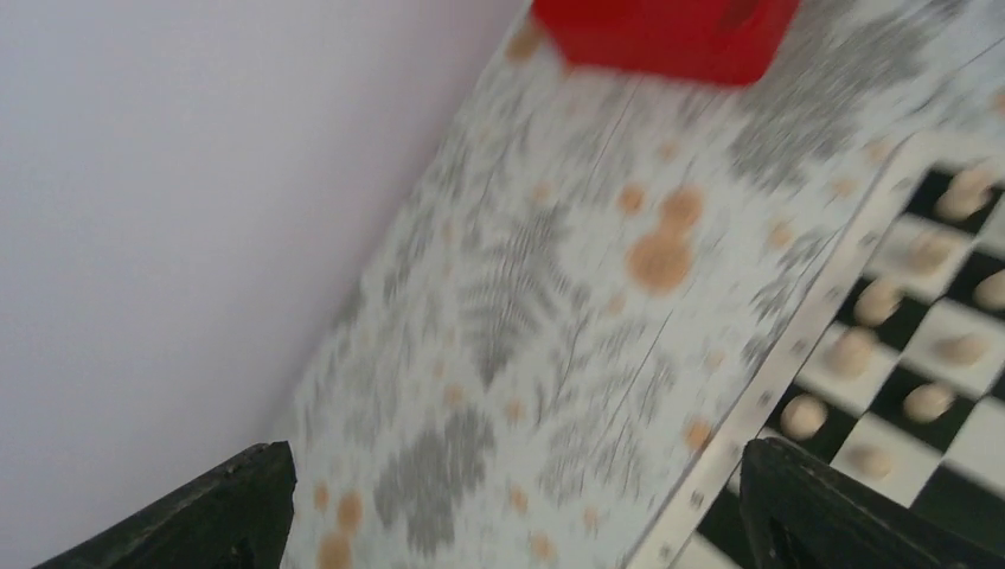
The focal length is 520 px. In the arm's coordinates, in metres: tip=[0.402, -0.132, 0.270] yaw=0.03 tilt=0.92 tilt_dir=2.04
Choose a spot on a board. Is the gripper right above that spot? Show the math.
Board: pixel (943, 480)
Spot straight below the gripper: (731, 474)
Offset right in the image ≈ 0.100 m
Offset up in the image ≈ -0.004 m
Image right, in the arm's axes = (cos(yaw), sin(yaw)) = (cos(0.03), sin(0.03)) = (1.000, 0.030)
Image up, in the arm's axes = (-sin(yaw), cos(yaw)) = (-0.030, 1.000)
Move = offset right * image right + offset up * image up = 0.100 * (1.000, 0.030) + (-0.004) * (-0.030, 1.000) = (0.100, -0.001) m
New position = tip + move = (0.402, -0.132) + (0.100, -0.001) = (0.502, -0.133) m
Distance to move = sqrt(0.100^2 + (-0.001)^2) = 0.100 m
Lined up (within 0.02 m)? 0.100 >= 0.02, so no
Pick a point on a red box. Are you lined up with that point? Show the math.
Red box: pixel (706, 40)
Spot straight below the gripper: (731, 474)
Offset right in the image ≈ 0.036 m (measured parallel to the ground, though from here the point appears left of the landing spot)
Offset up in the image ≈ 0.270 m
Image right, in the arm's axes = (cos(yaw), sin(yaw)) = (cos(0.03), sin(0.03)) = (1.000, 0.030)
Image up, in the arm's axes = (-sin(yaw), cos(yaw)) = (-0.030, 1.000)
Move = offset right * image right + offset up * image up = 0.036 * (1.000, 0.030) + 0.270 * (-0.030, 1.000) = (0.028, 0.271) m
New position = tip + move = (0.402, -0.132) + (0.028, 0.271) = (0.430, 0.139) m
Distance to move = sqrt(0.028^2 + 0.271^2) = 0.272 m
Lined up (within 0.02 m)? 0.272 >= 0.02, so no
